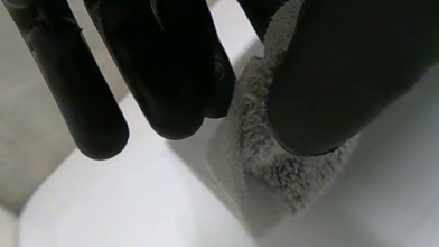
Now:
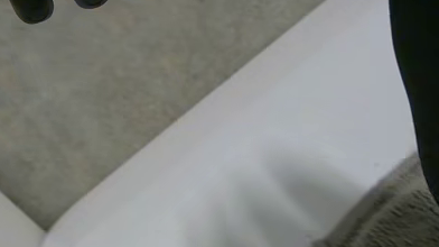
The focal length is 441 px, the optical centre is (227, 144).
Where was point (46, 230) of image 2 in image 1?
[18, 213]
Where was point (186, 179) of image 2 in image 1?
[140, 156]
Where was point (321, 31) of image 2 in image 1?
[228, 25]
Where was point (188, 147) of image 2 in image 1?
[135, 130]
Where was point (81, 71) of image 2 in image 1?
[27, 74]
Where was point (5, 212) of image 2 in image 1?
out of view
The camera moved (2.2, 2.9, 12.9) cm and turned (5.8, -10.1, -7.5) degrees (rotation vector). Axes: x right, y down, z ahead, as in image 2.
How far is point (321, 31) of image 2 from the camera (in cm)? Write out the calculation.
Same point in image 1: (228, 25)
Lens distortion: small
With the camera's turn undone = (228, 25) rotated by (-5.8, 10.1, 7.5) degrees = (318, 76)
Shift in y = 76 - 31 = 45 px
Pixels from centre = 76 - 144 = -68 px
Depth = (focal length × move down - pixels from centre × move ahead) / shift = (441 × 2.9 - (-68) × 12.9) / 45 = (1278.9 - (-877.2)) / 45 = 2156.1 / 45 = 47.9 cm
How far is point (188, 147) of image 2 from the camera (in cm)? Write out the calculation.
Same point in image 1: (135, 130)
Lens distortion: small
With the camera's turn undone = (135, 130) rotated by (-5.8, 10.1, 7.5) degrees = (213, 168)
Shift in x = 213 - 188 = 25 px
Pixels from centre = 213 - 227 = -14 px
Depth = (focal length × move right - pixels from centre × move ahead) / shift = (441 × 2.2 - (-14) × 12.9) / 25 = (970.2 - (-180.6)) / 25 = 1150.8 / 25 = 46.0 cm
